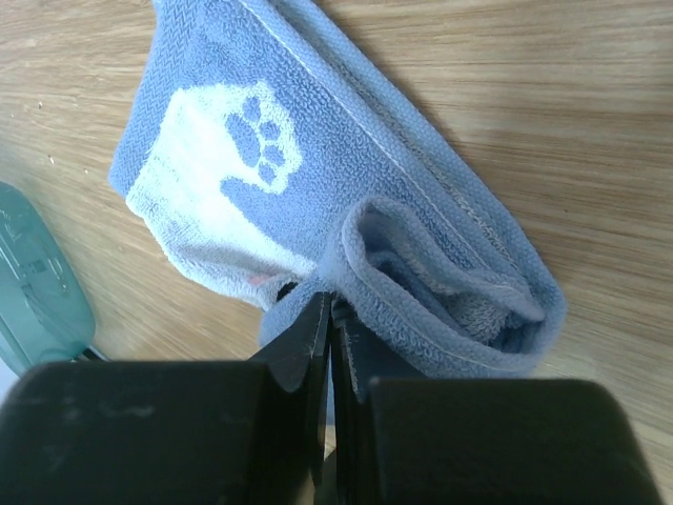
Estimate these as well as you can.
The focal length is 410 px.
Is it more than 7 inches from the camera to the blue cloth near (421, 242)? Nope
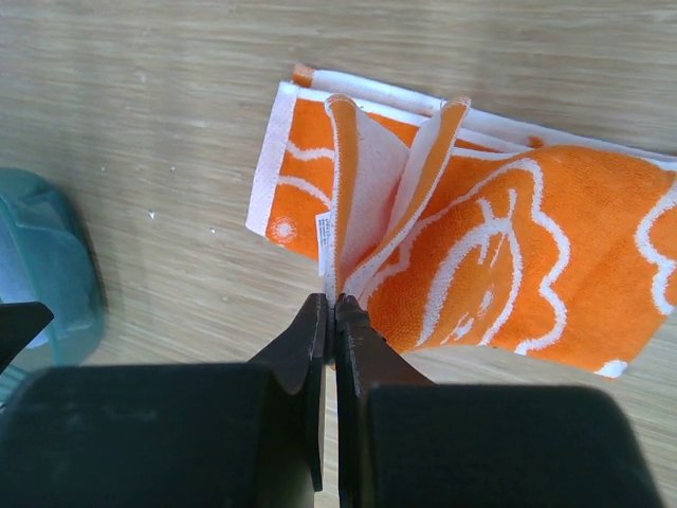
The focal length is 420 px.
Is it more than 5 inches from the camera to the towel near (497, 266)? Yep
